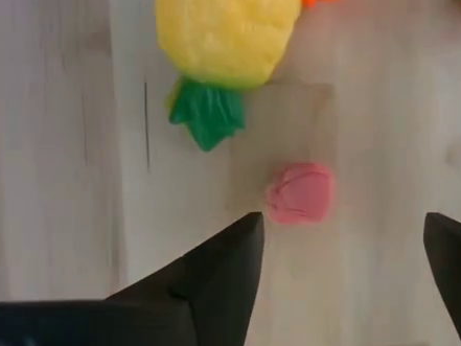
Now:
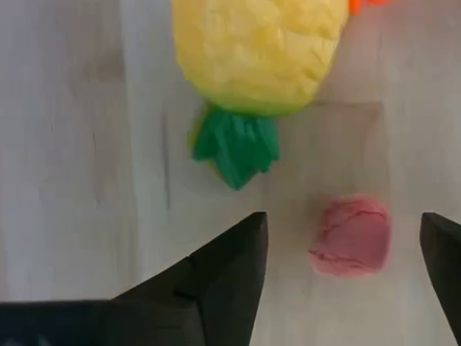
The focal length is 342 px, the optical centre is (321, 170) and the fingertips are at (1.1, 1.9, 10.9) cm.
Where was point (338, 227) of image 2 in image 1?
[289, 183]
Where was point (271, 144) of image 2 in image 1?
[237, 114]
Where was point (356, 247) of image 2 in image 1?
[304, 200]
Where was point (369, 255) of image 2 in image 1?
[314, 207]
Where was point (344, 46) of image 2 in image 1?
[298, 36]
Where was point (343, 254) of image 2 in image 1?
[292, 205]
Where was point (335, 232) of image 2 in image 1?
[286, 187]
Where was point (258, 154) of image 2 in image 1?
[226, 122]
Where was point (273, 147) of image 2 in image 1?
[239, 117]
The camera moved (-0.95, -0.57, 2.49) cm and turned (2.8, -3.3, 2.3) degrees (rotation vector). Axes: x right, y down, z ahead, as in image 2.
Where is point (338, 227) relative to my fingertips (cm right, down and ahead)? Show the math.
Same point in image 1: (289, 183)
Lens distortion: small
Corrected for the turn = (289, 183) rotated by (-2.8, 3.3, -2.3) degrees = (310, 201)
Parallax in x = 310 - 338 = -28 px
Pixels from centre = 310 - 321 = -11 px
Depth = (focal length * move right - pixels from centre * move ahead) / parallax = (342 * (-0.95) - (-11) * 2.49) / (-28) = (-324.9 - (-27.39)) / (-28) = -297.51 / (-28) = 10.6 cm
Right of the camera = (x - centre x) * depth / focal length = (338 - 321) * 10.6 / 342 = 0.5 cm
Down from the camera = (y - centre y) * depth / focal length = (227 - 170) * 10.6 / 342 = 1.8 cm
From the fingertips = (right, down, depth) - fingertips = (0.5, 1.8, 10.6) - (1.1, 1.9, 10.9) = (-0.6, -0.1, -0.3) cm
Is that point where the fingertips would close? yes
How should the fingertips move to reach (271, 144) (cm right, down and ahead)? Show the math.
Same point in image 1: (237, 114)
Lens distortion: small
Corrected for the turn = (237, 114) rotated by (-2.8, 3.3, -2.3) degrees = (256, 135)
Parallax in x = 256 - 271 = -15 px
Pixels from centre = 256 - 321 = -65 px
Depth = (focal length * move right - pixels from centre * move ahead) / parallax = (342 * (-0.95) - (-65) * 2.49) / (-15) = (-324.9 - (-161.85)) / (-15) = -163.05 / (-15) = 10.9 cm
Right of the camera = (x - centre x) * depth / focal length = (271 - 321) * 10.9 / 342 = -1.6 cm
Down from the camera = (y - centre y) * depth / focal length = (144 - 170) * 10.9 / 342 = -0.8 cm
From the fingertips = (right, down, depth) - fingertips = (-1.6, -0.8, 10.9) - (1.1, 1.9, 10.9) = (-2.7, -2.7, 0.0) cm
Is that point where the fingertips would close? no
